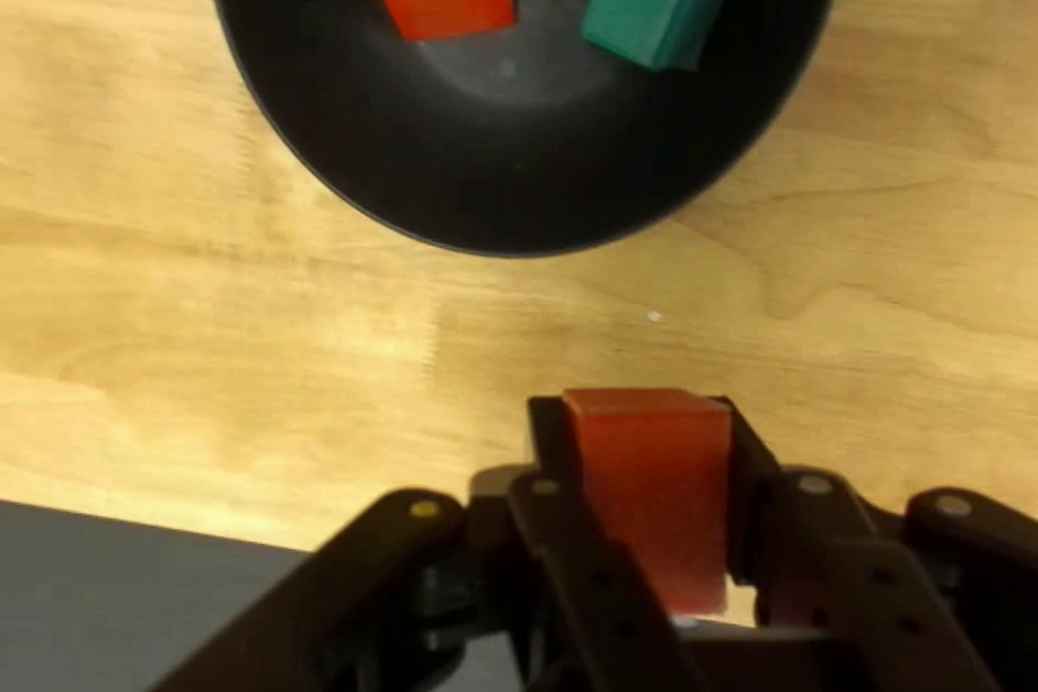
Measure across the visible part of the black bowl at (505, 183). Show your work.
Actual size ≈ 14.6 cm
Edges: (270, 120), (771, 120)
Size in pixels = 771 - 270 = 501 px
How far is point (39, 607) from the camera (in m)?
0.421
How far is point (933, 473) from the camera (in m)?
0.344
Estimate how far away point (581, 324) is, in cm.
32.9
